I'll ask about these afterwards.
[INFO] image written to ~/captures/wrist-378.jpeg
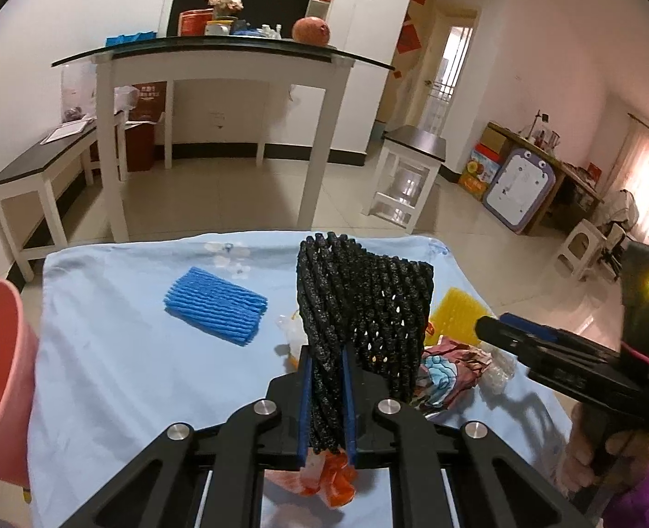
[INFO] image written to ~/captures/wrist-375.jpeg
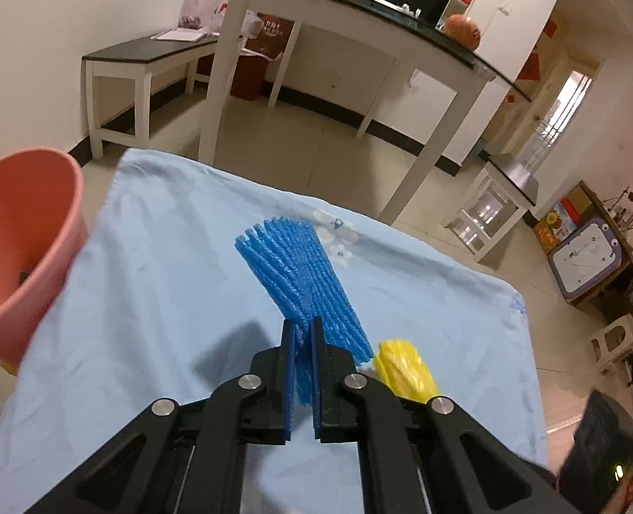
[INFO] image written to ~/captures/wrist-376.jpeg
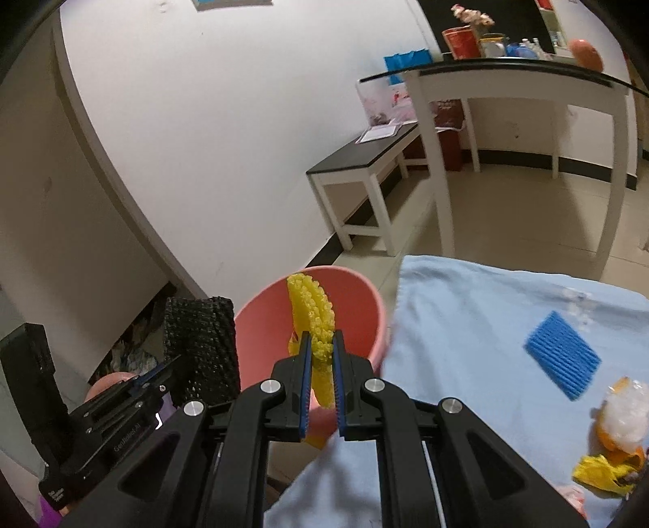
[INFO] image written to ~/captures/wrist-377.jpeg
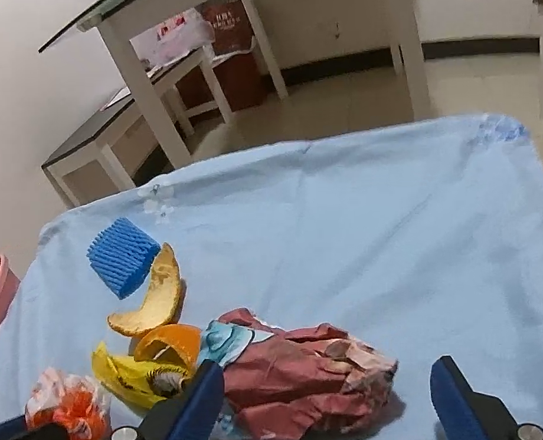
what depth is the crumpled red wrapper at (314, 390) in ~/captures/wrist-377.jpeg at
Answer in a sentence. The crumpled red wrapper at (314, 390) in ~/captures/wrist-377.jpeg sits 0.121m from the camera.
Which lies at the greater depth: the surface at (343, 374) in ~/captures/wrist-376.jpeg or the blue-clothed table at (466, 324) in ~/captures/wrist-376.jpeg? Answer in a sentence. Given the surface at (343, 374) in ~/captures/wrist-376.jpeg and the blue-clothed table at (466, 324) in ~/captures/wrist-376.jpeg, the farther one from the lens is the blue-clothed table at (466, 324) in ~/captures/wrist-376.jpeg.
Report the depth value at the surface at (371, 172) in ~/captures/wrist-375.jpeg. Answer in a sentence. The depth of the surface at (371, 172) in ~/captures/wrist-375.jpeg is 1.452m.
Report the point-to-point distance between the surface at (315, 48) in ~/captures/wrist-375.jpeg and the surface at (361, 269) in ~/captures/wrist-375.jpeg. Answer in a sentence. The direct distance between the surface at (315, 48) in ~/captures/wrist-375.jpeg and the surface at (361, 269) in ~/captures/wrist-375.jpeg works out to 1.695m.
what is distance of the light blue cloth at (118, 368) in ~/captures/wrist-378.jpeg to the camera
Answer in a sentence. The light blue cloth at (118, 368) in ~/captures/wrist-378.jpeg sits 0.176m from the camera.
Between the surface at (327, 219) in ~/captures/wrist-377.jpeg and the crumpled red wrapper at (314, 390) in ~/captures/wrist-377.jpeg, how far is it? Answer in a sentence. Between the crumpled red wrapper at (314, 390) in ~/captures/wrist-377.jpeg and the surface at (327, 219) in ~/captures/wrist-377.jpeg, the distance is 0.131m.
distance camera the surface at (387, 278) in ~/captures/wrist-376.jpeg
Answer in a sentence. The surface at (387, 278) in ~/captures/wrist-376.jpeg lies at roughly 1.011m from the camera.
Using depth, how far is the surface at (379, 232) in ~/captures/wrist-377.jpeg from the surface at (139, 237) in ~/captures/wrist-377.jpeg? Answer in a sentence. Measured point to point, the surface at (379, 232) in ~/captures/wrist-377.jpeg and the surface at (139, 237) in ~/captures/wrist-377.jpeg are 0.194m apart.
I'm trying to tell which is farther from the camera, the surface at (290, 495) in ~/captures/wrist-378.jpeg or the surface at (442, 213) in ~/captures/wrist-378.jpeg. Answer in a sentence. Of the surface at (290, 495) in ~/captures/wrist-378.jpeg and the surface at (442, 213) in ~/captures/wrist-378.jpeg, the more distant from the viewpoint is the surface at (442, 213) in ~/captures/wrist-378.jpeg.
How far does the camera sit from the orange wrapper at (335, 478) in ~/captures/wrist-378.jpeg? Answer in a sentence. The estimated depth of the orange wrapper at (335, 478) in ~/captures/wrist-378.jpeg from the camera is 0.129m.
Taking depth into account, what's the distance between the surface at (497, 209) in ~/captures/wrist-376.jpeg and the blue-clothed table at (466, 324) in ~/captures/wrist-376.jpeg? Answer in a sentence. distance from the surface at (497, 209) in ~/captures/wrist-376.jpeg to the blue-clothed table at (466, 324) in ~/captures/wrist-376.jpeg is roughly 1.177m
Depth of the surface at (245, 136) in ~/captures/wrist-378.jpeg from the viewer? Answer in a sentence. The distance between the lens and the surface at (245, 136) in ~/captures/wrist-378.jpeg is 1.706m.
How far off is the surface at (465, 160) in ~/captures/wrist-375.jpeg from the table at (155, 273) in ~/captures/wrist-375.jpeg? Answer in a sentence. The Euclidean distance from the table at (155, 273) in ~/captures/wrist-375.jpeg to the surface at (465, 160) in ~/captures/wrist-375.jpeg measures 2.756m.
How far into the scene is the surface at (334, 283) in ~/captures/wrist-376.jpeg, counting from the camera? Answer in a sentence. The distance from the camera to the surface at (334, 283) in ~/captures/wrist-376.jpeg is 0.347m.
